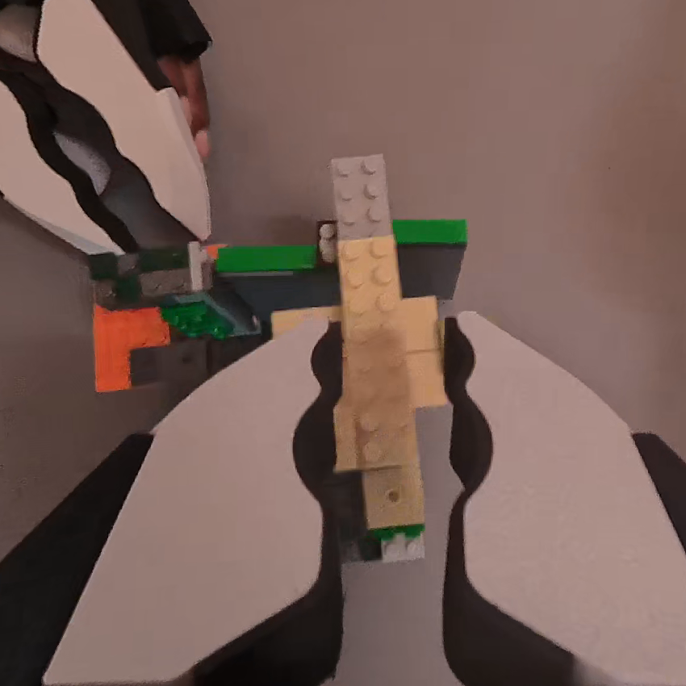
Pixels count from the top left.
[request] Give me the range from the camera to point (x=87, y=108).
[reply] About 317 millimeters from the camera.
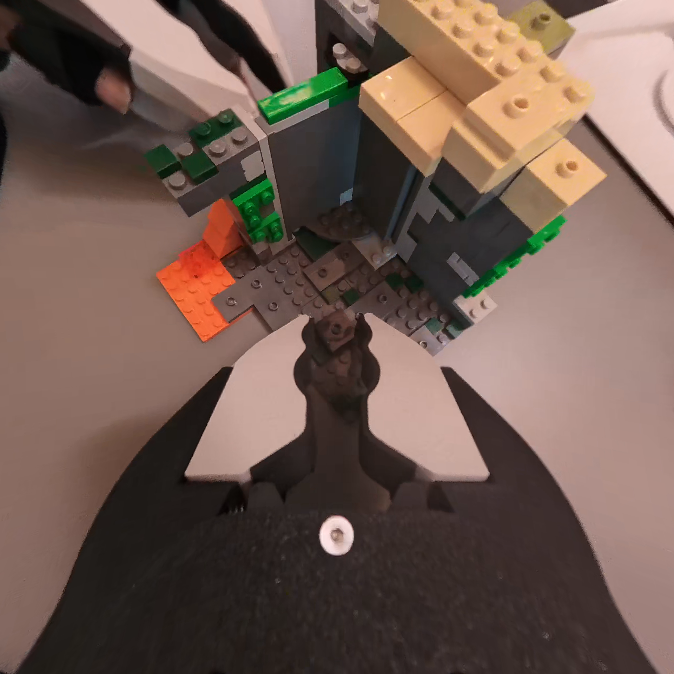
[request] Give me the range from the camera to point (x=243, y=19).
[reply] About 120 millimeters from the camera.
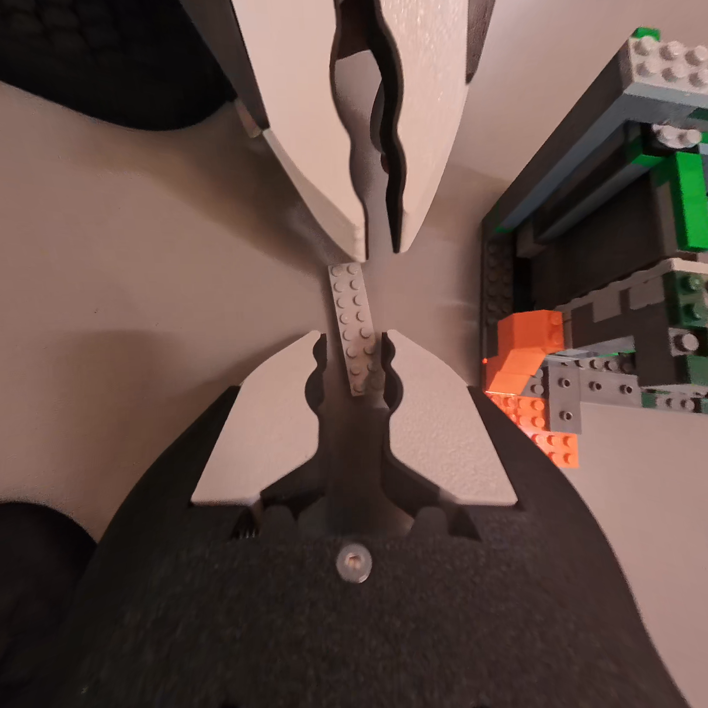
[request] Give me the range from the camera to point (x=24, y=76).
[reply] About 150 millimeters from the camera.
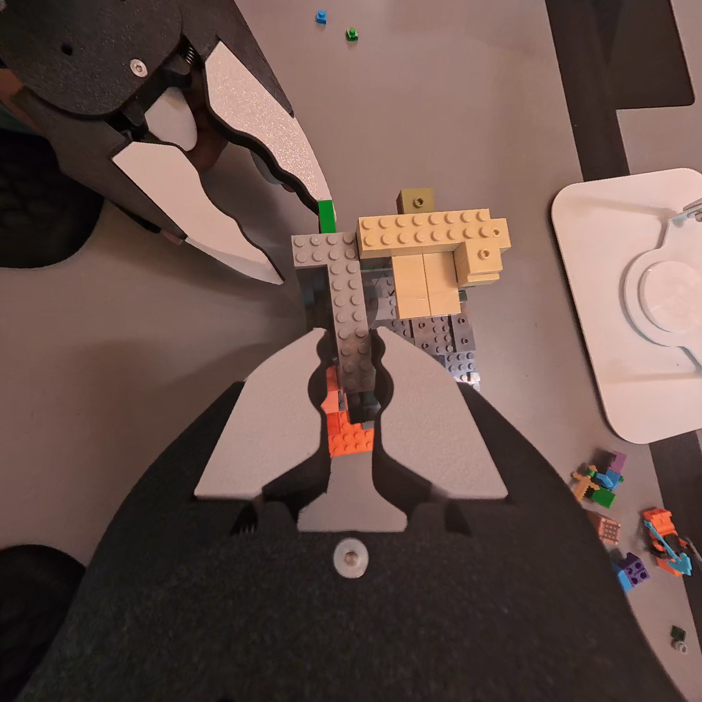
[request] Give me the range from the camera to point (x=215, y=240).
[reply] About 155 millimeters from the camera.
